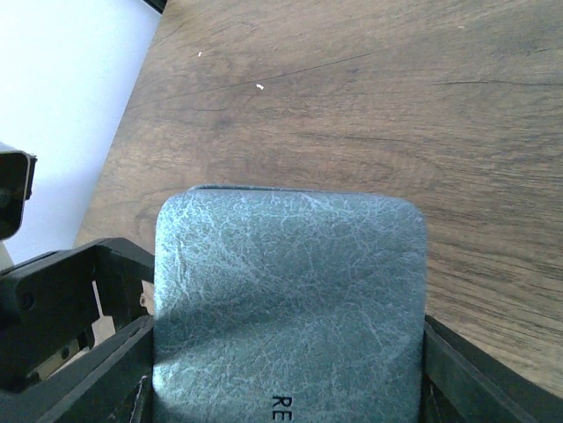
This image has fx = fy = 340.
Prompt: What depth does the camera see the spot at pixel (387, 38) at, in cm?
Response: 28.3 centimetres

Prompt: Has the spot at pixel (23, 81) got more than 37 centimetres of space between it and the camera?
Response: yes

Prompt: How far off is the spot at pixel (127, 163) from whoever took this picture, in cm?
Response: 56.7 centimetres

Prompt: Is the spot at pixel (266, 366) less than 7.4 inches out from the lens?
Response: yes

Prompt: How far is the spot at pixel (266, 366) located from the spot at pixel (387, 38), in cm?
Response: 28.6 centimetres

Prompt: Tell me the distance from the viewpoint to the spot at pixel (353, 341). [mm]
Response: 81 millimetres

